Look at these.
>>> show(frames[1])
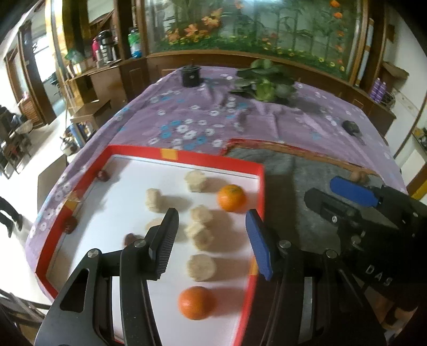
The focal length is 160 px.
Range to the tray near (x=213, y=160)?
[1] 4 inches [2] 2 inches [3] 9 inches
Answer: 3
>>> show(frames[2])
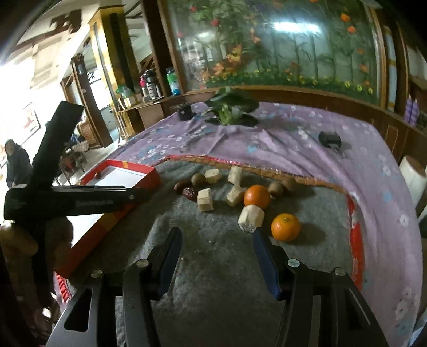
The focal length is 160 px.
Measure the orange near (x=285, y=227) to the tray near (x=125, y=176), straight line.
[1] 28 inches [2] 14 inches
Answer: 2
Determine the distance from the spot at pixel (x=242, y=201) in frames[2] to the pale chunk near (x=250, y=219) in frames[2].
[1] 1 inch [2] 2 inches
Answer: 2
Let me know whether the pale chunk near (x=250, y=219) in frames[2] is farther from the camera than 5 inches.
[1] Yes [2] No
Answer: 1
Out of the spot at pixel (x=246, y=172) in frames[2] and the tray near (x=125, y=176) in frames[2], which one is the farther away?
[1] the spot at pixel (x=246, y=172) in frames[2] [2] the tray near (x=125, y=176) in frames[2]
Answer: 2
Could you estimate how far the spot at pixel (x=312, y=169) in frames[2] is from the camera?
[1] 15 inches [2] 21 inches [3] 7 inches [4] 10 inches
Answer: 4
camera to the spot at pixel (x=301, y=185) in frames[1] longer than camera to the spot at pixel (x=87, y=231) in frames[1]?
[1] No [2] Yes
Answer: 2
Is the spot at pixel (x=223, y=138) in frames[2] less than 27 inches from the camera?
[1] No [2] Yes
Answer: 2
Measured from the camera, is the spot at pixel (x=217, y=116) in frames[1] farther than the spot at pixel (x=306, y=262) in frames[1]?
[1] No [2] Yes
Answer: 2
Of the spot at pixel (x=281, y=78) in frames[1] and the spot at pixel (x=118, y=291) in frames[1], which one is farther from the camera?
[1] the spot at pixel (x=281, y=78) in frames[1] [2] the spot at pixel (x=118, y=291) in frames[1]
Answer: 1
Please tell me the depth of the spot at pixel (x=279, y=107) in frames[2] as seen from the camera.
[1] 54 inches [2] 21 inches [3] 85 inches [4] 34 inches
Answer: 2
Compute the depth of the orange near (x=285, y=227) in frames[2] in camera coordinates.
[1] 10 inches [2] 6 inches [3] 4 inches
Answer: 2
